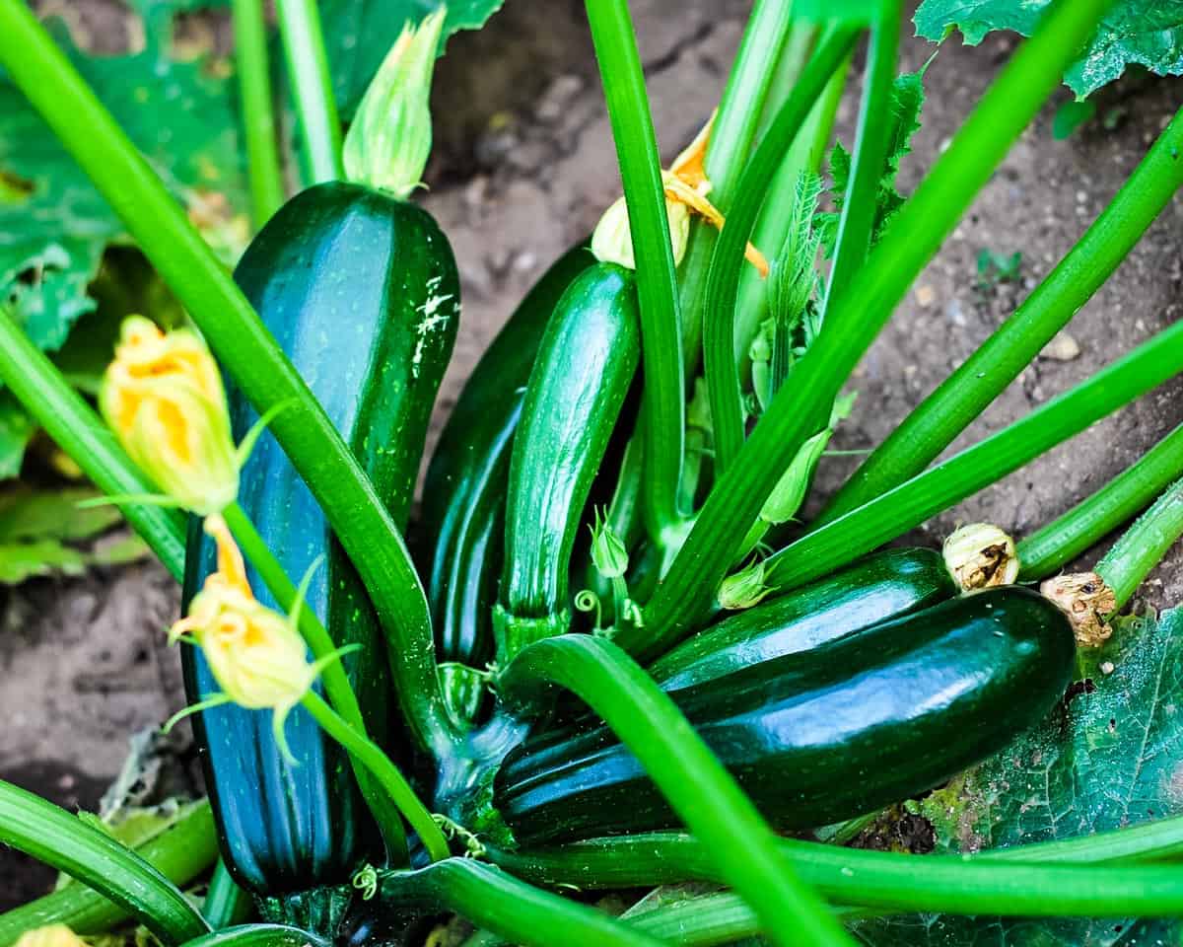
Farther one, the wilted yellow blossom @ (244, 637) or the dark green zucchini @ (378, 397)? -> The dark green zucchini.
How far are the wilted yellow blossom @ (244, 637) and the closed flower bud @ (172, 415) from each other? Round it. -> 2 inches.
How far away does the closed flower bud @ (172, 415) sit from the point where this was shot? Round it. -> 16 inches.
